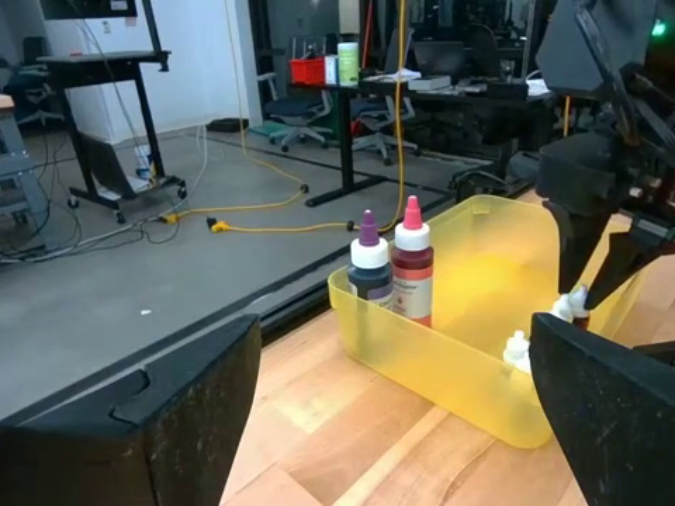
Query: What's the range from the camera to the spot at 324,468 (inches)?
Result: 11.1 in
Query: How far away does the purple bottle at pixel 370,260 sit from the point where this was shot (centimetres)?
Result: 33.4 cm
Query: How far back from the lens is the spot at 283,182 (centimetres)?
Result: 360.9 cm
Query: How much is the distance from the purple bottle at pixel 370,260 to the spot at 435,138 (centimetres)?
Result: 360.0 cm
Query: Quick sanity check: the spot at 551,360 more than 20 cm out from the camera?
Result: no
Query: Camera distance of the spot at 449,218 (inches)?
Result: 18.2 in
